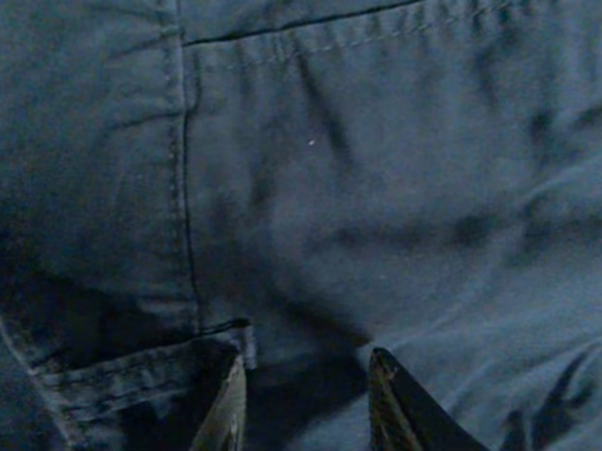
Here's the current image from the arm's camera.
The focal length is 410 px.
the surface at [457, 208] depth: 106 mm
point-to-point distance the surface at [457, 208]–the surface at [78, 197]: 93 mm
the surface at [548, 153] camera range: 110 mm
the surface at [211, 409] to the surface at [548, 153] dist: 106 mm
